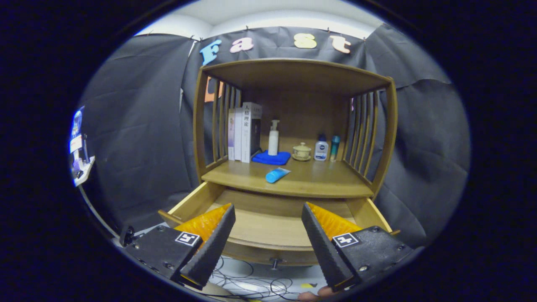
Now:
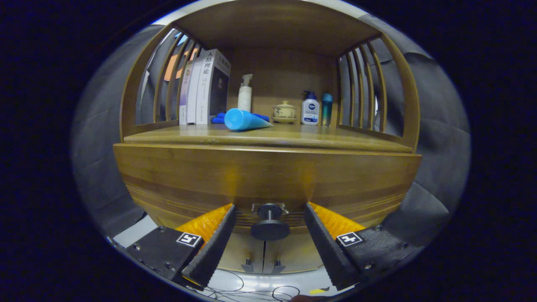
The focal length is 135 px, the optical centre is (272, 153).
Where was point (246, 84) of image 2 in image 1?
[274, 128]
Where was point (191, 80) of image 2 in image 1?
[235, 128]
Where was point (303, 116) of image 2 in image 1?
[315, 155]
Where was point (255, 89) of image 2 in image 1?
[281, 131]
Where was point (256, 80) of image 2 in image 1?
[282, 123]
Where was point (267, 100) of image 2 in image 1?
[290, 140]
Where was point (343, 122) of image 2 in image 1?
[345, 158]
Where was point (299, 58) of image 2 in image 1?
[316, 102]
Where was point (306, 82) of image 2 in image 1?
[320, 125]
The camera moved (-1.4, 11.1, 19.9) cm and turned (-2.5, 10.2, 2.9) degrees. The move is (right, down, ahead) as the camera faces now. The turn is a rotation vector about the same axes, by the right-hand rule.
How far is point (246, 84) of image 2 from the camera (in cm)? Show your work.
In image 1: (274, 128)
Lens distortion: too large to triangulate
Depth by eye ≈ 39.4 cm
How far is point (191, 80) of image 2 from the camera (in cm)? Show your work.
In image 1: (235, 128)
Lens distortion: too large to triangulate
Depth by eye ≈ 26.3 cm
